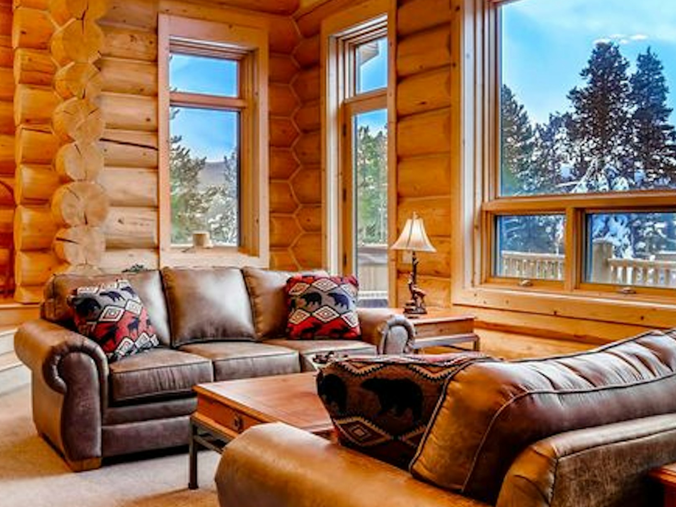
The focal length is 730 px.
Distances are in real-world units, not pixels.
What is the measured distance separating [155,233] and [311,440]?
4498 millimetres

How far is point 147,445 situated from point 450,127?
2.95m

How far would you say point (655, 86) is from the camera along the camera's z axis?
13.5 ft

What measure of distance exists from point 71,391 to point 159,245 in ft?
9.03

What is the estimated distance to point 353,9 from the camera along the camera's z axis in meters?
5.93

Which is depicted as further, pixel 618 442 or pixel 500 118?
pixel 500 118

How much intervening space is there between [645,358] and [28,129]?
17.1 ft

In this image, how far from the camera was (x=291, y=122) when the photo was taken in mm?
6673

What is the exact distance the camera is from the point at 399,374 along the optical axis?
1.64 metres

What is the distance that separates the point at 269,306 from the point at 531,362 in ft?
9.96

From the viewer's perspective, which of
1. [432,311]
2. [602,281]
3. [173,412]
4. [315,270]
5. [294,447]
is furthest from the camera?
[315,270]

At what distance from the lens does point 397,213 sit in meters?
5.66

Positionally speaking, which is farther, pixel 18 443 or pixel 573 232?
pixel 573 232

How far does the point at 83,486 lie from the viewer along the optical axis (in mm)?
3234

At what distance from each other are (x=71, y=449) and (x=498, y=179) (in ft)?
10.5

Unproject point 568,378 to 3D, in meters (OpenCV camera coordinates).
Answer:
(0.45, 0.24, 1.50)

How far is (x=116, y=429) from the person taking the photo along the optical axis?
349 cm

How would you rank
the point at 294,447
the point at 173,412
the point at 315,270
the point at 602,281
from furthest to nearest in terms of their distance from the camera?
1. the point at 315,270
2. the point at 602,281
3. the point at 173,412
4. the point at 294,447

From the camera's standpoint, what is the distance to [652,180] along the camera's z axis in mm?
4147

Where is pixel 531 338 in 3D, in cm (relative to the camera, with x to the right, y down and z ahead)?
(120, 52, 473)

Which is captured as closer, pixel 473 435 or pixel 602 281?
pixel 473 435

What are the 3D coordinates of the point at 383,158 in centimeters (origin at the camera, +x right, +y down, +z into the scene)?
(36, -79, 602)

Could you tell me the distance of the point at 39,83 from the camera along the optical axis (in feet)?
18.5
